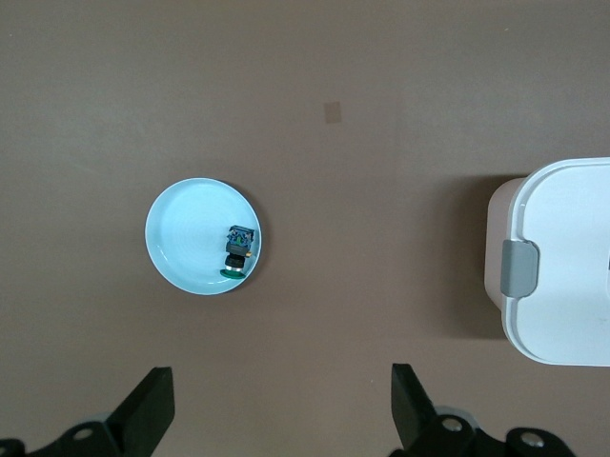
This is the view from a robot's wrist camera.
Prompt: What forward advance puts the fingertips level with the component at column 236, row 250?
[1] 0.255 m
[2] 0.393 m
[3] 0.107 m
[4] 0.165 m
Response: 2

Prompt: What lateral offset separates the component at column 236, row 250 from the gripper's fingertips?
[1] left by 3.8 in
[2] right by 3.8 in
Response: 1

